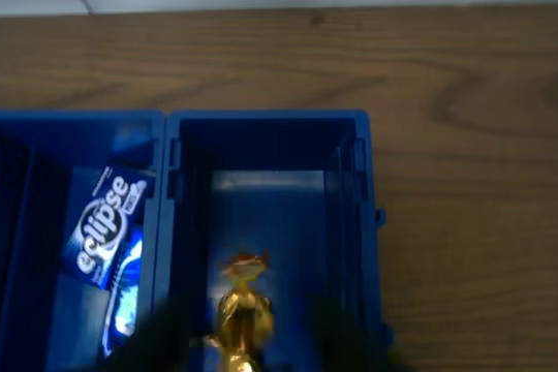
**Question:** Depth of the blue mint pack at pixel x=114, y=207 from the viewer?
**Answer:** 21.2 centimeters

**Question:** Before I go further, how long is the blue mint pack at pixel x=114, y=207?
**Answer:** 7.5 centimeters

